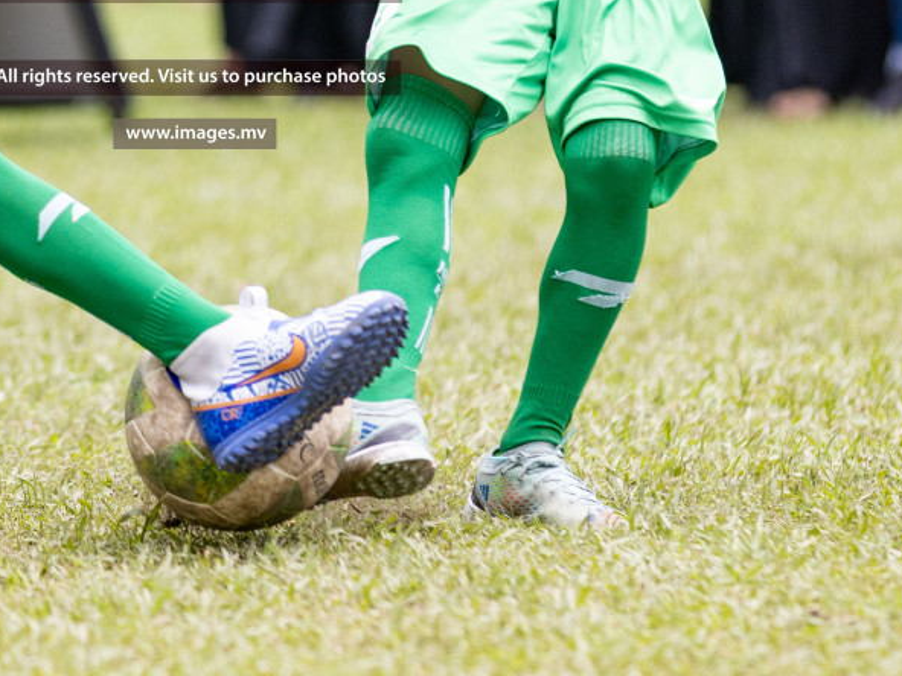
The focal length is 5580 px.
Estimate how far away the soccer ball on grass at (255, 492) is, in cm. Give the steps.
Endpoints: (124, 413), (343, 466)
True size ≈ 28.6 cm
Apparent size = sqrt((343 - 124)^2 + (466 - 413)^2) = 225 px
Depth = focal length * true size / apparent size = 5580 * 28.6 / 225 = 709.3 cm
